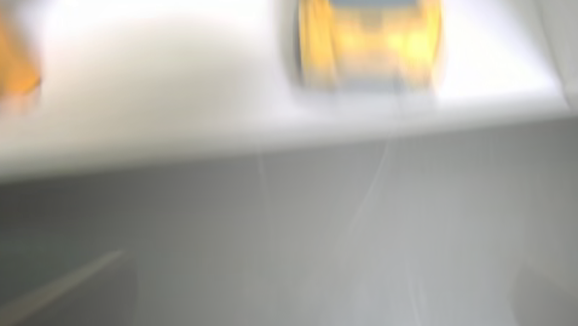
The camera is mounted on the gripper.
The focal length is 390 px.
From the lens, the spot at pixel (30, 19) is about 21.7 cm away.
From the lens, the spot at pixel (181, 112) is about 19.4 cm away.
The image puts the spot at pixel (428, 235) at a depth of 18.2 cm.
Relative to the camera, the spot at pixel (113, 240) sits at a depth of 19.5 cm.
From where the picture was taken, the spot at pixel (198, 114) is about 19.3 cm away.
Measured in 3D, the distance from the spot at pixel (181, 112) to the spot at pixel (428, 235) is 13.2 cm.
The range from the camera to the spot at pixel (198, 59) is 20.1 cm.
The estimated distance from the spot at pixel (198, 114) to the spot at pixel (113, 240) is 7.5 cm.
